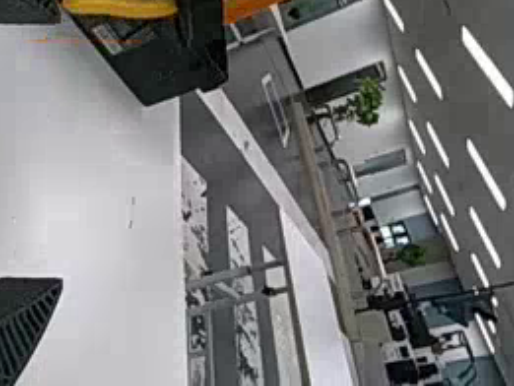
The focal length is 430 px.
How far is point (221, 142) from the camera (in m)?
3.590
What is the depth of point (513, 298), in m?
7.587
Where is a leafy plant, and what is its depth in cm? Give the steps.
Position in the image: (359, 109)
Opposite edges: (349, 121), (381, 87)
Size in the image = √((381 - 349)² + (121 - 87)²) = 47 px
Real size ≈ 98.4 cm
Depth = focal length × real size / size in the image = 430 × 98.4 / 47 = 900.3 cm
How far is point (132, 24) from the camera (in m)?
0.582
